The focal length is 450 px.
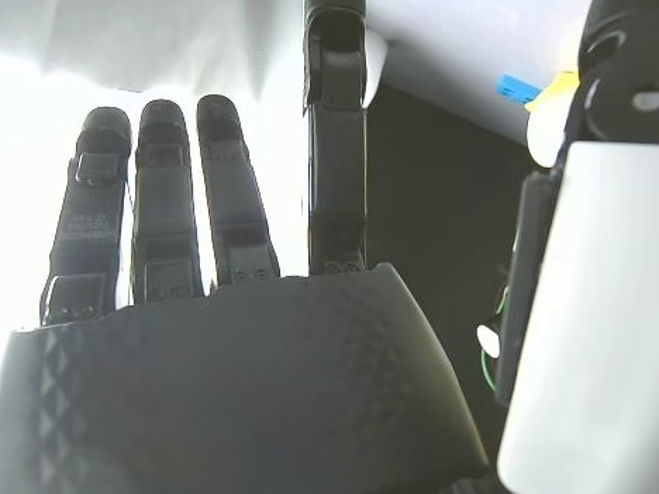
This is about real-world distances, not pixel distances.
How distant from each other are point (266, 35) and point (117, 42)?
13.7 cm

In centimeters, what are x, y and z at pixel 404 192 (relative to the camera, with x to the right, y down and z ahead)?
(11.7, -8.5, 69.8)

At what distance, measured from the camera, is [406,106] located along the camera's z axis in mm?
683

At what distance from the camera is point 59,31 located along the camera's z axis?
22.2 cm

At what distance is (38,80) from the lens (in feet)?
0.74

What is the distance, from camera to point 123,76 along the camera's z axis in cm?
26.8

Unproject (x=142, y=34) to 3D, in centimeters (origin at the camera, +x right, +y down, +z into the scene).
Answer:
(-11.0, -12.5, 26.5)

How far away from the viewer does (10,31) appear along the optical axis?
8.01 inches

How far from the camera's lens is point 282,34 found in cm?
37.4

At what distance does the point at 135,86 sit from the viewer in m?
0.28

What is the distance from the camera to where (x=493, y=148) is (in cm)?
71.4

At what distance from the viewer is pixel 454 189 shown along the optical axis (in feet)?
2.33

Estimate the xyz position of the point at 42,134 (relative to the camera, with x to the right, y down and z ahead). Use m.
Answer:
(-0.156, -0.061, 0.243)
